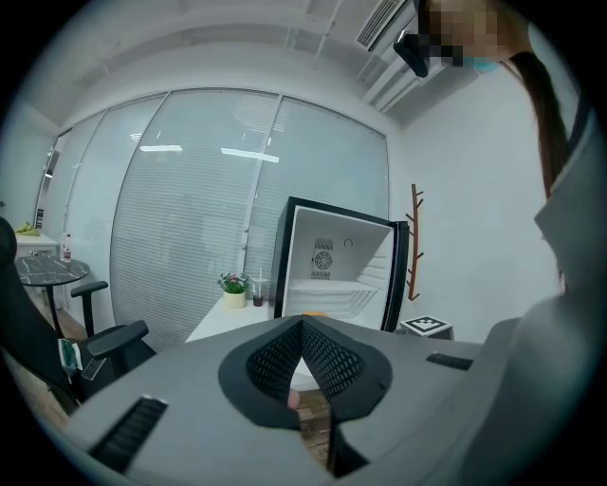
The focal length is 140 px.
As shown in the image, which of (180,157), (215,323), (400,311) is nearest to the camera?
(400,311)

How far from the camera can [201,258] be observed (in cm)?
73.9

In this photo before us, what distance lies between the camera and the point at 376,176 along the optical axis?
1.062 meters

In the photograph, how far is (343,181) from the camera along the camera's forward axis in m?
0.979

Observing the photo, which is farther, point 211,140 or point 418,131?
point 418,131

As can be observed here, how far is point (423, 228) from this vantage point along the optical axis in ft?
3.149

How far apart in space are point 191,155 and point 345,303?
4.223 feet

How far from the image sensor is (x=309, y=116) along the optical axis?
36.96 inches

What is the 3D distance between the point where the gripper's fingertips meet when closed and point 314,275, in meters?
0.501

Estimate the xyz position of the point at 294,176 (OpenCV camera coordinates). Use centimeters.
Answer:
(-5.4, -43.6, 88.9)

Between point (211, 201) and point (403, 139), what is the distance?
1.921 m

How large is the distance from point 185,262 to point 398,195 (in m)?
1.693

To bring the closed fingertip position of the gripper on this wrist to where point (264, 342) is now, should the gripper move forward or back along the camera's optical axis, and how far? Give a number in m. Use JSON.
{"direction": "back", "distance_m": 0.043}

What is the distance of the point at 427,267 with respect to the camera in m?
0.884

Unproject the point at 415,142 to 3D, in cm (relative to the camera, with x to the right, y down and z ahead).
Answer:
(112.9, -99.5, 103.3)

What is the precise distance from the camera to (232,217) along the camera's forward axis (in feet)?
2.596

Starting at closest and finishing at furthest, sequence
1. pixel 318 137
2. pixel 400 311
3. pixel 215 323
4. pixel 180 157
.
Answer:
1. pixel 400 311
2. pixel 215 323
3. pixel 180 157
4. pixel 318 137

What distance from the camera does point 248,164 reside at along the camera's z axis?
818 mm

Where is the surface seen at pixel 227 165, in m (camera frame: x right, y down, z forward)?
(-0.479, -0.487, 0.784)

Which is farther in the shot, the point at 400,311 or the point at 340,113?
the point at 340,113

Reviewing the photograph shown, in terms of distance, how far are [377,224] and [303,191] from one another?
1.905 feet

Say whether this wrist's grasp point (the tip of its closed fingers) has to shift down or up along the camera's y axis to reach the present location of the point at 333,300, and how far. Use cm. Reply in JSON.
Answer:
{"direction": "down", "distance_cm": 21.3}

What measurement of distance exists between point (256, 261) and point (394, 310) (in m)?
0.719

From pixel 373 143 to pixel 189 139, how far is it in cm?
149.5

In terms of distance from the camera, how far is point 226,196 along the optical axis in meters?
0.783

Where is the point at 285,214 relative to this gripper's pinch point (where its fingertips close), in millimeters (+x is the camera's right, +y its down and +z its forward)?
(-59, -134, 292)

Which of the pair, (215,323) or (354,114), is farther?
(354,114)
